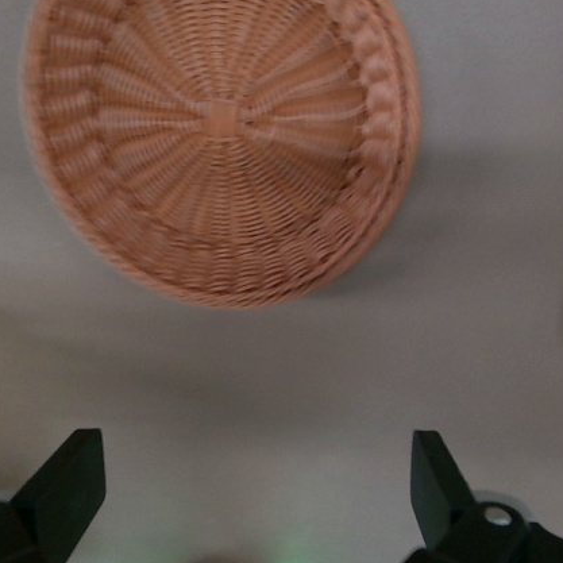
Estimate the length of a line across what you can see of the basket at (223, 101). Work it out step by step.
Physical size: about 28.9 cm
Edges: (27, 123), (417, 123)
Size in the image = 417 - 27 = 390 px
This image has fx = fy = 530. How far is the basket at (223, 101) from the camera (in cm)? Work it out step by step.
Depth = focal length * physical size / size in the image = 530 * 28.9 / 390 = 39.3 cm
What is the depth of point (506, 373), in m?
0.487
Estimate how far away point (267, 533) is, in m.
0.601
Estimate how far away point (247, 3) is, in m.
0.387
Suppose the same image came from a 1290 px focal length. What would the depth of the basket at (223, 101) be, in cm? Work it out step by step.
Depth = focal length * physical size / size in the image = 1290 * 28.9 / 390 = 95.6 cm
